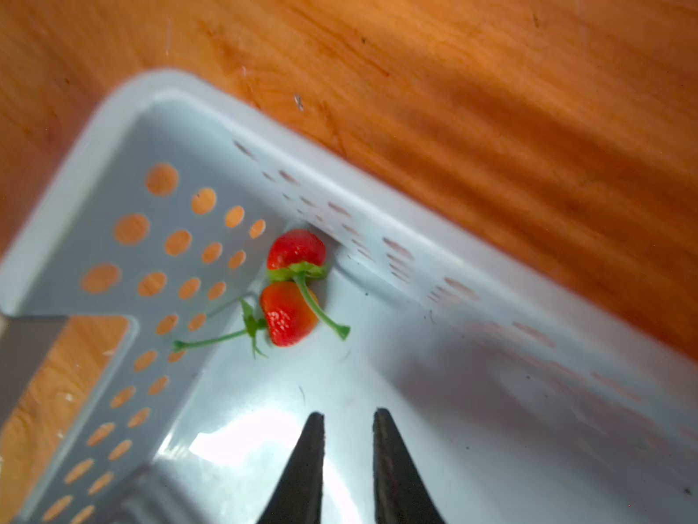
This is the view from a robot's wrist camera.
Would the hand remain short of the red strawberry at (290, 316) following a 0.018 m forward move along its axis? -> Yep.
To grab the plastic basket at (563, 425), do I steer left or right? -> Right.
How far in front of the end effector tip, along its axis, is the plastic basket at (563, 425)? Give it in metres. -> ~0.011 m.
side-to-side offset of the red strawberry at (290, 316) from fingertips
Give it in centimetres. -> Left: 2.6 cm.
